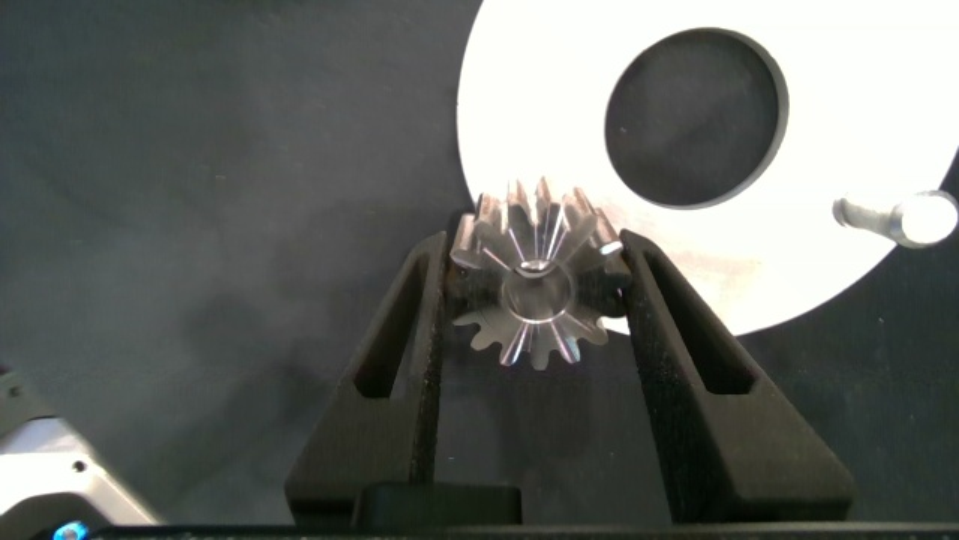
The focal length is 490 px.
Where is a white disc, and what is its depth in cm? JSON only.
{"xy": [760, 248], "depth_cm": 14.5}
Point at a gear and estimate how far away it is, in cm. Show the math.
Position in the image: (537, 246)
Edges: (536, 187), (544, 368)
Apparent span = √((544 − 536)² + (368 − 187)²) = 181 px
Physical span ≈ 4.3 cm
Depth = focal length × physical span / apparent span = 490 × 4.3 / 181 = 11.6 cm
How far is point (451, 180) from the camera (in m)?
0.162
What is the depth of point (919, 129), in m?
0.127
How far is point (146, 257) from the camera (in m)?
0.194
